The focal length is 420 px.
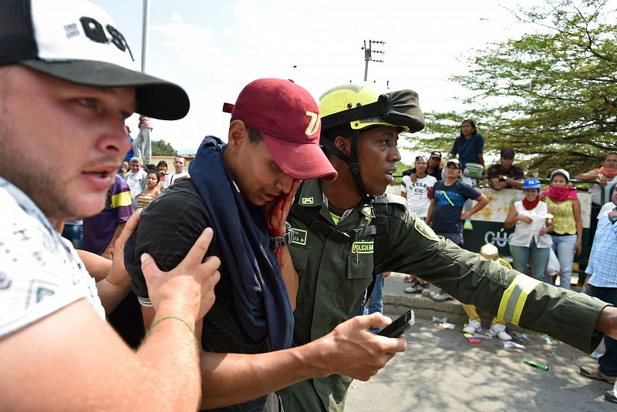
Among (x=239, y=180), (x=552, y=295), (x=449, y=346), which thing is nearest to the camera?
(x=239, y=180)

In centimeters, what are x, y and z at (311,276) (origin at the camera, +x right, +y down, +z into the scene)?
(2, 38, 225)

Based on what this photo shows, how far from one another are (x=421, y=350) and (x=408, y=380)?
2.89ft

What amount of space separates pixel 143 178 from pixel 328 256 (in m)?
7.54

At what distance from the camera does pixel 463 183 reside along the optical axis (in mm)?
7066

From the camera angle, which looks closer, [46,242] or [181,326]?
[46,242]

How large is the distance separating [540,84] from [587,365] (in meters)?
7.65

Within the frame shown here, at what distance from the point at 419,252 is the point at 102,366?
201 centimetres

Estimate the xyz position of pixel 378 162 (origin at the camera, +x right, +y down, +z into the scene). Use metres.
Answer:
(0.41, -0.26, 2.49)

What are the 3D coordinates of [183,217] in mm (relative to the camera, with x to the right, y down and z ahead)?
(-386, 36, 1302)

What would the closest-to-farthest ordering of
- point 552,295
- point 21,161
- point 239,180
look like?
point 21,161, point 239,180, point 552,295

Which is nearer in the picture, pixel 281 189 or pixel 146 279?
pixel 146 279

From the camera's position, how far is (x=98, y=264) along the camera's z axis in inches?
74.8

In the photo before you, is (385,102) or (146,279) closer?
(146,279)

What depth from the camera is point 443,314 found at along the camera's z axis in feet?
21.9

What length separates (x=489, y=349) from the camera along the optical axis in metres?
5.64

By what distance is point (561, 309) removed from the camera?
199 cm

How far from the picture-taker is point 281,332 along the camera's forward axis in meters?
1.51

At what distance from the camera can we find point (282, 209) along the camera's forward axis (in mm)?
1735

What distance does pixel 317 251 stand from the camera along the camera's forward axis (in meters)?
2.29

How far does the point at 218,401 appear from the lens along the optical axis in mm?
1407

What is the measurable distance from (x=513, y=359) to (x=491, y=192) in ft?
10.9

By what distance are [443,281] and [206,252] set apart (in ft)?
5.09
